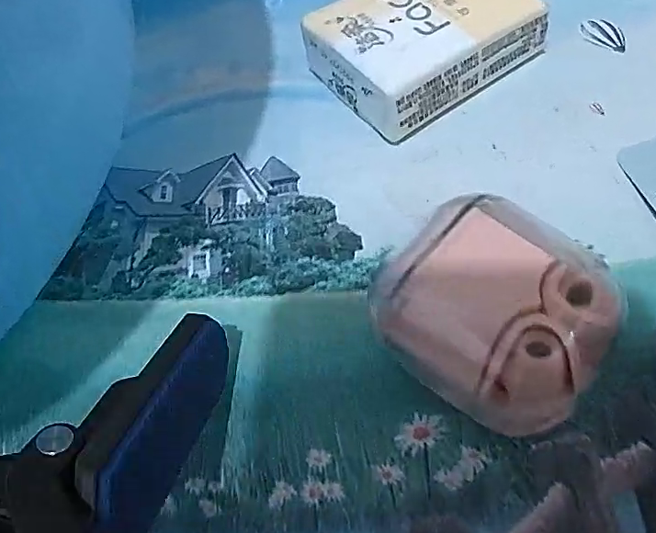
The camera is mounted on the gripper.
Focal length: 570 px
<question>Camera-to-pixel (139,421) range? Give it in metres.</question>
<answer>Depth: 0.084 m.</answer>
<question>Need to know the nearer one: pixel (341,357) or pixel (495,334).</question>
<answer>Closer: pixel (495,334)</answer>
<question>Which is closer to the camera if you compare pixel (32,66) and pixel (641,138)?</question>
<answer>Pixel (32,66).</answer>
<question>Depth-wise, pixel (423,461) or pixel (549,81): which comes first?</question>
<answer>Pretty sure it's pixel (423,461).</answer>
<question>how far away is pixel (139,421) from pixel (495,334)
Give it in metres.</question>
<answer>Best guess: 0.062 m.</answer>
